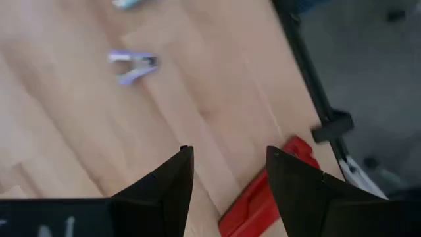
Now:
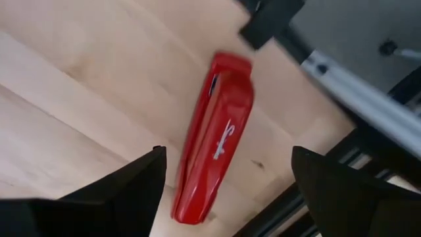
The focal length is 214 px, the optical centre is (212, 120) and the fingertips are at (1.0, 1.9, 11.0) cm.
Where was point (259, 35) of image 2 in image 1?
[322, 136]
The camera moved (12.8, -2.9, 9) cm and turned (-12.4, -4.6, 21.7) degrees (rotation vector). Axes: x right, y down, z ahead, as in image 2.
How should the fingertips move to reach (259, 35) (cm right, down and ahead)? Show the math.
Match in image 1: (322, 136)
Lens distortion: small
With the camera's turn undone = (322, 136) rotated by (12.4, 4.6, -21.7) degrees = (337, 41)
Disparity in x = 337 − 259 = 78 px
Pixels from centre = 337 − 212 = 125 px
Depth = (focal length × move right − pixels from centre × move ahead) / disparity = (214 × 12.8 − 125 × 9) / 78 = (2739.2 − 1125) / 78 = 1614.2 / 78 = 20.7 cm
Right of the camera = (x − centre x) × depth / focal length = (259 − 212) × 20.7 / 214 = 4.5 cm
Down from the camera = (y − centre y) × depth / focal length = (35 − 120) × 20.7 / 214 = -8.2 cm
Offset = (right, down, depth) − fingertips = (4.5, -8.2, 20.7) − (1.0, 1.9, 11.0) = (3.5, -10.1, 9.7) cm
Between the fingers? no
